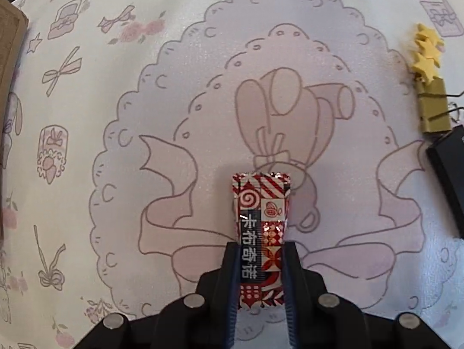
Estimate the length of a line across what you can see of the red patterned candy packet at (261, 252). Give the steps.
Actual size ~ 6.3 cm
Opposite edges: (261, 172), (261, 307)
Size in pixels = 307 - 172 = 135 px
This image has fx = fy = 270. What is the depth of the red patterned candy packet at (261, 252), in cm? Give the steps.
Distance = focal length * actual size / size in pixels = 270 * 6.3 / 135 = 12.6 cm
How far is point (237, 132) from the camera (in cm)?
13.4
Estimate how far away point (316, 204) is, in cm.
13.3
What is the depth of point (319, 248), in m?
0.13
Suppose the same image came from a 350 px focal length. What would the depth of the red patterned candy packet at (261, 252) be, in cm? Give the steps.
Distance = focal length * actual size / size in pixels = 350 * 6.3 / 135 = 16.3 cm
